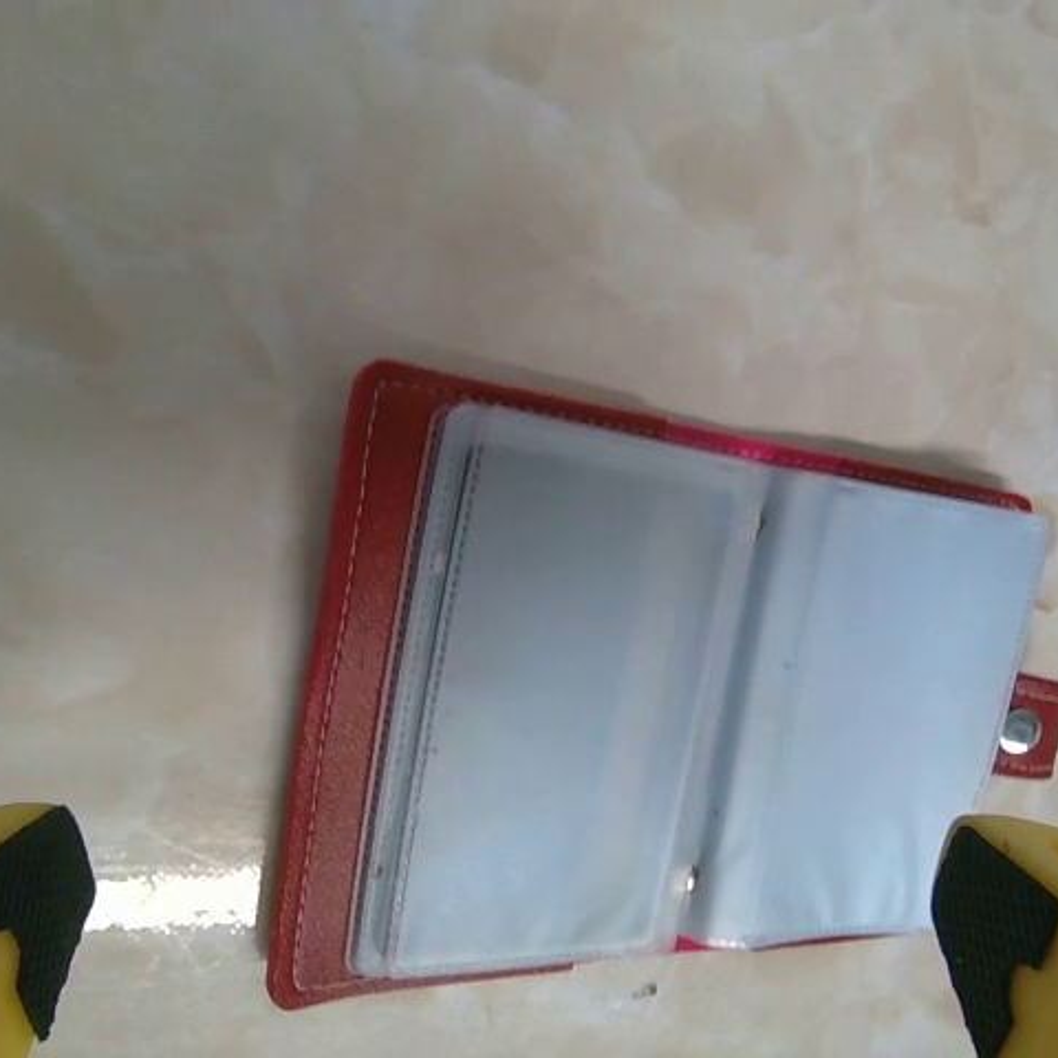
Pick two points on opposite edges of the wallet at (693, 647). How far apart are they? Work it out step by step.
True size ≈ 9.9 cm
Opposite edges: (645, 952), (728, 432)
Size in pixels = √((728 − 645)² + (952 − 432)²) = 527 px
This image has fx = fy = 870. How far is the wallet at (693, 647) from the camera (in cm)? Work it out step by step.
Distance from the camera = focal length × true size ÷ size in pixels = 870 × 9.9 ÷ 527 = 16.3 cm
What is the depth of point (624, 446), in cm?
14.7
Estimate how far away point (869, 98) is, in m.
0.17
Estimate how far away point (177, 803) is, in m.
0.14
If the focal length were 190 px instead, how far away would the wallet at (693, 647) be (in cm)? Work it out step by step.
Distance from the camera = focal length × true size ÷ size in pixels = 190 × 9.9 ÷ 527 = 3.6 cm
